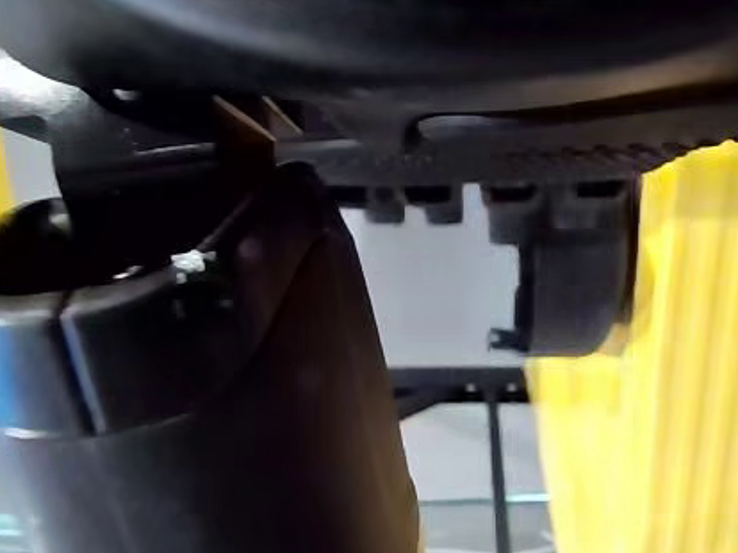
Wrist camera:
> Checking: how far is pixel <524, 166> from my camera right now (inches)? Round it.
about 3 in
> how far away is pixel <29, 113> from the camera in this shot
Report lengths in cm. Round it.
about 7 cm
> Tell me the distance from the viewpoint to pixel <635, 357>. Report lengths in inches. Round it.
about 8 in
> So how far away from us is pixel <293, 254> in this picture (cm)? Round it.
about 6 cm
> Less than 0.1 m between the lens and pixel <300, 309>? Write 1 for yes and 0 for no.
1
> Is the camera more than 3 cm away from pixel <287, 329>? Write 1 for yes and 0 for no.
1
